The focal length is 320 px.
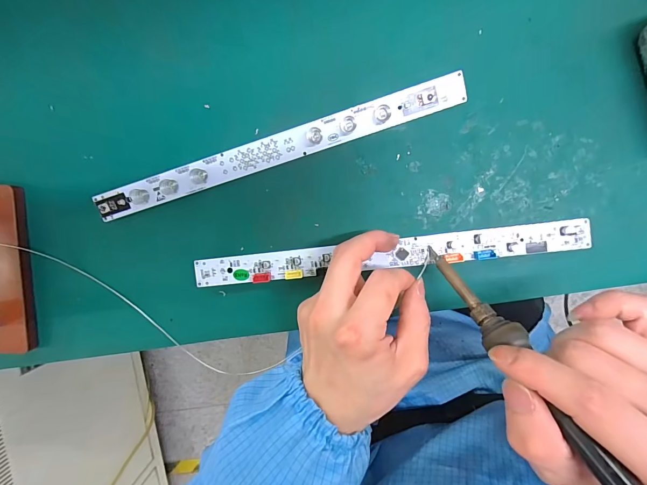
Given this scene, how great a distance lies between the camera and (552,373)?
150mm

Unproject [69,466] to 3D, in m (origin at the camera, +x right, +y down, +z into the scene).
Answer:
(-0.556, 0.492, 0.703)

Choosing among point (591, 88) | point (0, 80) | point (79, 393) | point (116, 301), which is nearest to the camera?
point (591, 88)

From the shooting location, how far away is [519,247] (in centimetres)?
23.2

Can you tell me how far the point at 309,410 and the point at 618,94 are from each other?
11.97 inches

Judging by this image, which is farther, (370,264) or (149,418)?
(149,418)

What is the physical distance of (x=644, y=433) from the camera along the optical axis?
134mm

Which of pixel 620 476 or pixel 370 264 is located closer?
pixel 620 476

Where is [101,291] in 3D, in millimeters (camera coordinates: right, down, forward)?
(-185, 41, 267)

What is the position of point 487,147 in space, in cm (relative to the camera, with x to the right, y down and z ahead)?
(12.1, -7.0, 23.6)

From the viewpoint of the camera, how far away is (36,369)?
2.162 feet

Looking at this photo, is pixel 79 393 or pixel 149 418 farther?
pixel 149 418

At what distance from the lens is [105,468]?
2.554 ft

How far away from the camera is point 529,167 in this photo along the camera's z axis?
0.774 feet

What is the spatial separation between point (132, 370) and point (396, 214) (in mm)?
975

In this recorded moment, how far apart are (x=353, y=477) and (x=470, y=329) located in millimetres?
262

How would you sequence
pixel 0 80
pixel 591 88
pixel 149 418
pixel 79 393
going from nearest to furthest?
pixel 591 88
pixel 0 80
pixel 79 393
pixel 149 418

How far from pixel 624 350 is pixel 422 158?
16.0cm

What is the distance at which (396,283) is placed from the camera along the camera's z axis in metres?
0.20

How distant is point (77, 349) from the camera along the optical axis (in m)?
0.28

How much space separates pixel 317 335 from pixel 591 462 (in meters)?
0.14

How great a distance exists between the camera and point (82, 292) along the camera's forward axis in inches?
10.61

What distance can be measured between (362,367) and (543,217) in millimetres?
177
